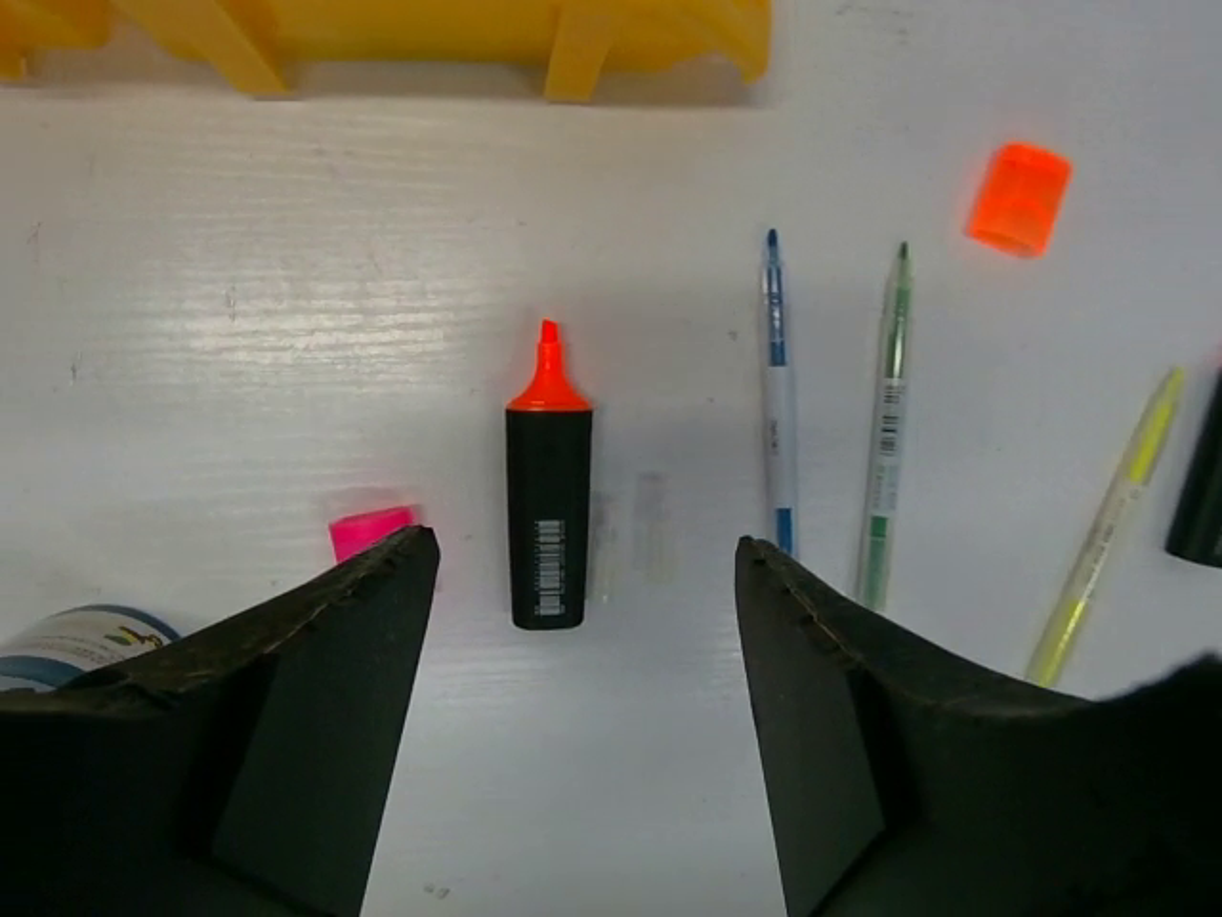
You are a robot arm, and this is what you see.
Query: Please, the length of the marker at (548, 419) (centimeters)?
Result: 10.0cm.
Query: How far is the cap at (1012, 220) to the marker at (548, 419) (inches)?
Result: 6.8in.
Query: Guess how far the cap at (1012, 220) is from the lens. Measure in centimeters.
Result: 25.4cm.
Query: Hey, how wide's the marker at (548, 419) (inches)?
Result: 1.0in.
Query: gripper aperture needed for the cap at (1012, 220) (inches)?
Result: 1.0in.
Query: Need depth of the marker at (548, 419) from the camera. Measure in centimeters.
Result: 23.2cm.
